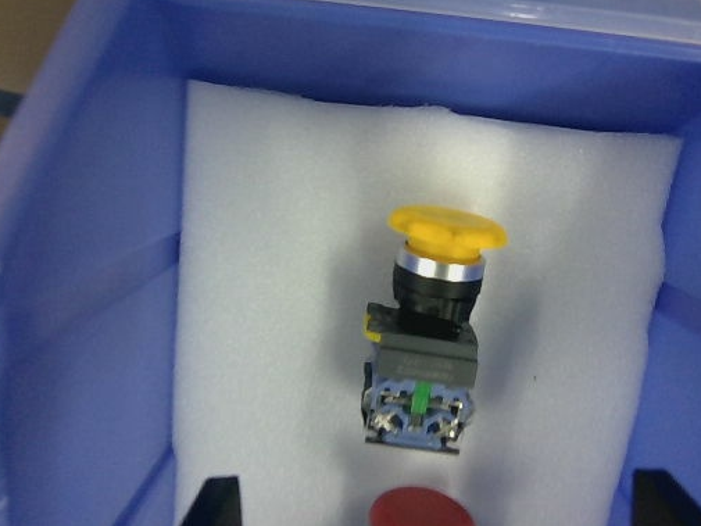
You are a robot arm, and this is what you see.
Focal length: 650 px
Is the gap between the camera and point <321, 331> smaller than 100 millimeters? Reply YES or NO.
NO
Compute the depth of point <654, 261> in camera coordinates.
About 22 centimeters from the camera.
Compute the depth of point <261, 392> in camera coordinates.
That's 24 centimeters.
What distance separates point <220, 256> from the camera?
Estimated at 23 centimeters.
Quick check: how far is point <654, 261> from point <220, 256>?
15 centimeters or so.
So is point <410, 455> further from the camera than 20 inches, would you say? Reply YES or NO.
NO
